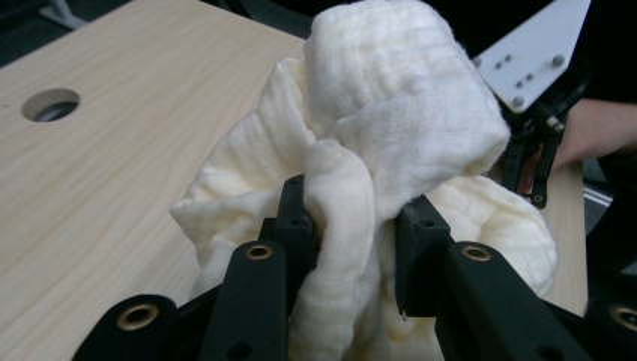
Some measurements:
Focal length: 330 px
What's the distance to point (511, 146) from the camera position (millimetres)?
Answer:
Approx. 270 mm
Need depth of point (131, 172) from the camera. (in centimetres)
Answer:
Approx. 28.7 cm
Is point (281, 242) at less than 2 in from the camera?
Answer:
Nope
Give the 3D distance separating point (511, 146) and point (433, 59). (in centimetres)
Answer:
Approx. 20.0 cm
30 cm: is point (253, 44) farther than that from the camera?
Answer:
Yep
